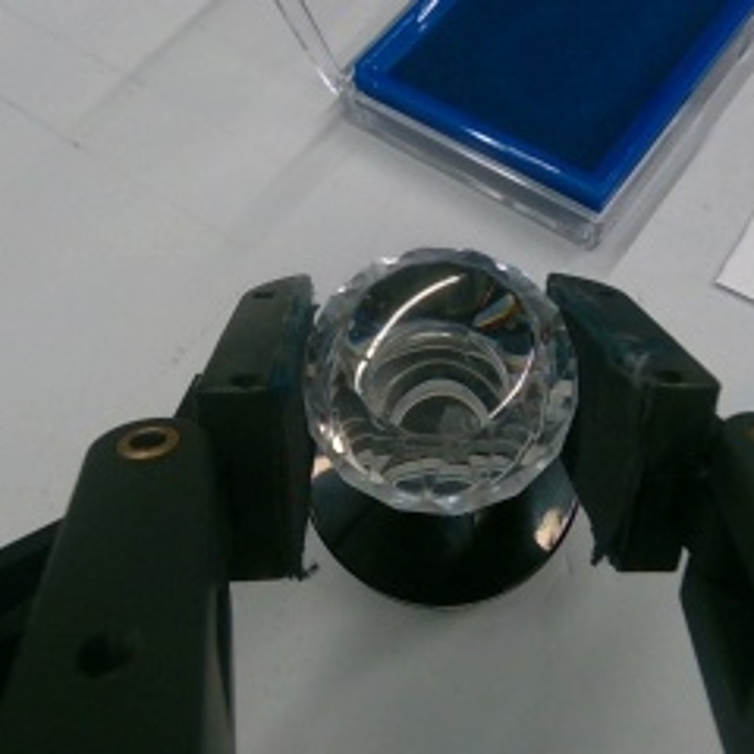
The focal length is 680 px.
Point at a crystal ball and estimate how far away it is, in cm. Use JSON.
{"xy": [409, 322], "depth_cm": 9.8}
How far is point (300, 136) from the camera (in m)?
0.208
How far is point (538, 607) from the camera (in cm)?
14.8
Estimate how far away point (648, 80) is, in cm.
18.3
